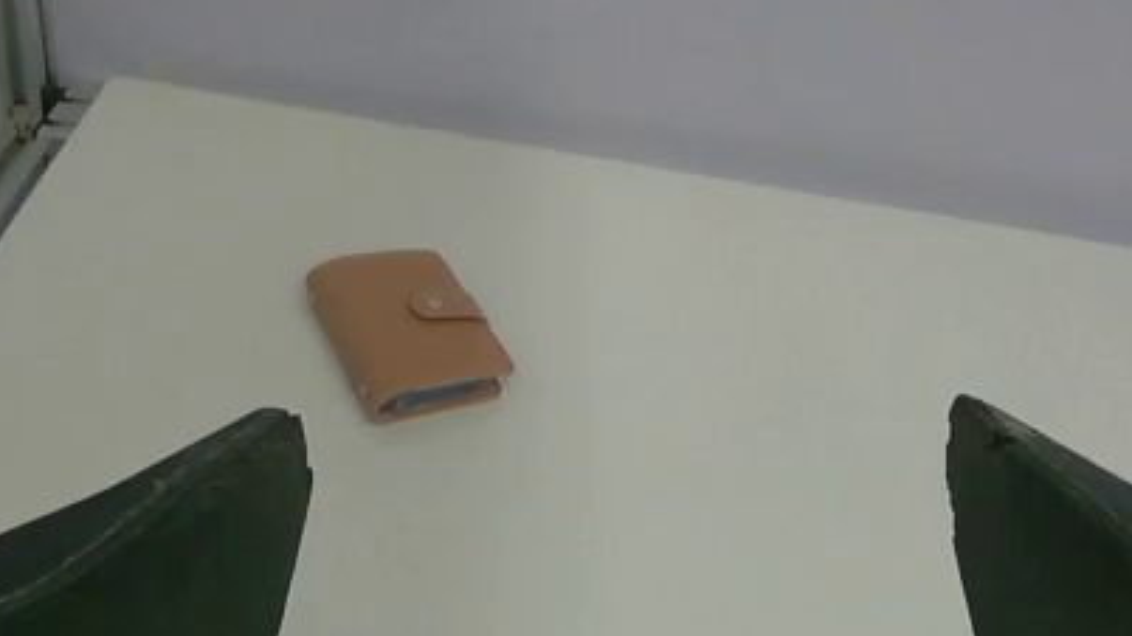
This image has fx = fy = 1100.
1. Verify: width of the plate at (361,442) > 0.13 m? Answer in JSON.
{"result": null}
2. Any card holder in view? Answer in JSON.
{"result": true}
